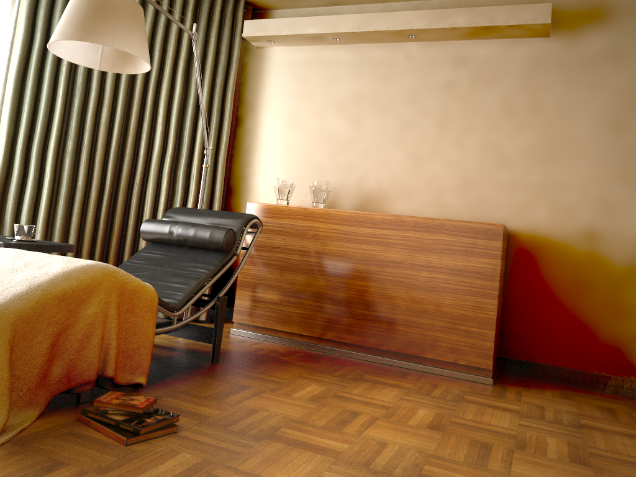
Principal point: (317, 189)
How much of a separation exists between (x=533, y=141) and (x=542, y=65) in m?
0.51

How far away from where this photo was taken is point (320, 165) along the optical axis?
407cm

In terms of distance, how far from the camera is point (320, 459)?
1742 millimetres

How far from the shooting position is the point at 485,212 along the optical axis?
3588 mm

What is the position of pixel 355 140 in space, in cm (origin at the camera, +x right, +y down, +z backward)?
(27, -36, -399)

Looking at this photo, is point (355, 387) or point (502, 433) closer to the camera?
point (502, 433)

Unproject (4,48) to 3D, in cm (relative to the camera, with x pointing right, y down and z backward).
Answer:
(-208, -93, -363)

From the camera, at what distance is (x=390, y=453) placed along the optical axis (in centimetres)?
186

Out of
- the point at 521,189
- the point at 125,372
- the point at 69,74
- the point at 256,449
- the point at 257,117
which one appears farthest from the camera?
the point at 257,117

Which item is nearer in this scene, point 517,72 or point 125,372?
point 125,372

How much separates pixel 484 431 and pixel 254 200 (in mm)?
2499

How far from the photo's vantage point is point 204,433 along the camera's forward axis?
1.86 m

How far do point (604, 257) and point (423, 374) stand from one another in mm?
1303

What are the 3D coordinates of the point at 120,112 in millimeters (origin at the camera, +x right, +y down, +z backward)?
(-1393, -538, -3862)

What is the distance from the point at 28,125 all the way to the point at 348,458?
3.01 m

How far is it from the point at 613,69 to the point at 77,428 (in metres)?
3.44

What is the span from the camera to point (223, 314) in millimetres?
2880

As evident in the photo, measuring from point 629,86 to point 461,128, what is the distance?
1028 millimetres

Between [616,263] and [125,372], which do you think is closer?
[125,372]

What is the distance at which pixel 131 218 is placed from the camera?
12.8 feet

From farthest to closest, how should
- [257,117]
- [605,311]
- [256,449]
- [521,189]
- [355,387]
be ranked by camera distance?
1. [257,117]
2. [521,189]
3. [605,311]
4. [355,387]
5. [256,449]

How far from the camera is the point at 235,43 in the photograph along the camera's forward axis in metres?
4.23

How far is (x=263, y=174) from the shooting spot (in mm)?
4243
